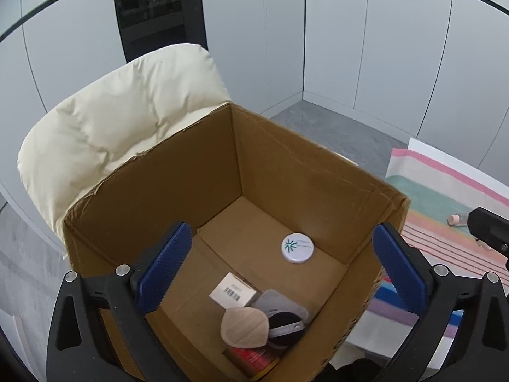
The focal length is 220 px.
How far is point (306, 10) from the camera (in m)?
1.170
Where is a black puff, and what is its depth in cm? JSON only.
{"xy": [285, 329], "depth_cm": 22.5}
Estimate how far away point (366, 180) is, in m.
0.222
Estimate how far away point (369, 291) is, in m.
0.132
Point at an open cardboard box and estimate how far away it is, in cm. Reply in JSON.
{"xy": [148, 191], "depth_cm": 25.1}
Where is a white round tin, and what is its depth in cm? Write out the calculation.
Pixel: (298, 248)
Edges: (280, 248), (314, 248)
Apparent span = 314 − 280 = 34 px
Real span ≈ 5.8 cm
Depth = focal length × real span / apparent span = 220 × 5.8 / 34 = 37.5 cm
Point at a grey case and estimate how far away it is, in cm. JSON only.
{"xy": [279, 306], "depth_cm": 26.2}
